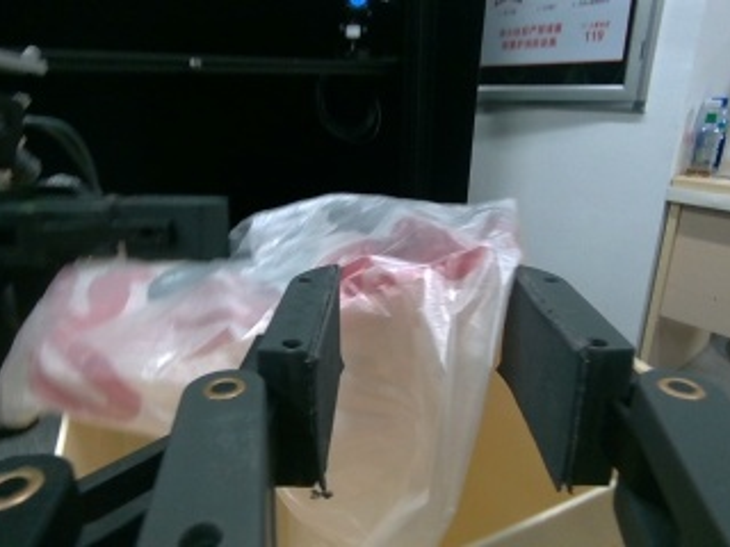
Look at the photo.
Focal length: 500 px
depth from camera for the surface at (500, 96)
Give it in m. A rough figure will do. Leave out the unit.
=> 1.66
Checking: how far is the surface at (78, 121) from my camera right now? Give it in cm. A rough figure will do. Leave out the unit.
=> 117
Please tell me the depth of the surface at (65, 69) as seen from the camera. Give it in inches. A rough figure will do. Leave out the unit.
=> 43
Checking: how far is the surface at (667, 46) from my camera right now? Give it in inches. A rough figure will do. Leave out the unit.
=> 49
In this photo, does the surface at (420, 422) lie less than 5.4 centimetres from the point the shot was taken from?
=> No
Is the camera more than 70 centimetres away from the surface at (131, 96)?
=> Yes
